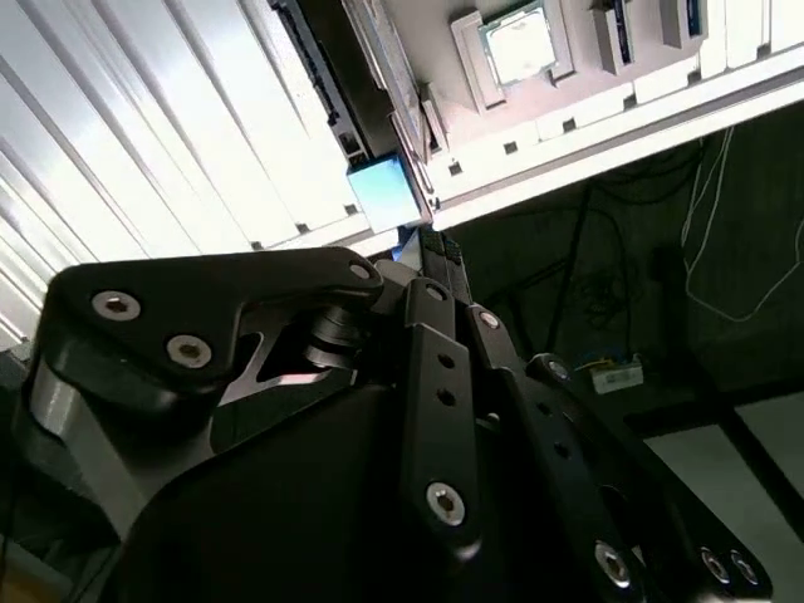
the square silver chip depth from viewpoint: 28 centimetres
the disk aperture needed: 2 centimetres
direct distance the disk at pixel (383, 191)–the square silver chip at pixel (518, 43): 16 centimetres
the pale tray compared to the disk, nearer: The disk
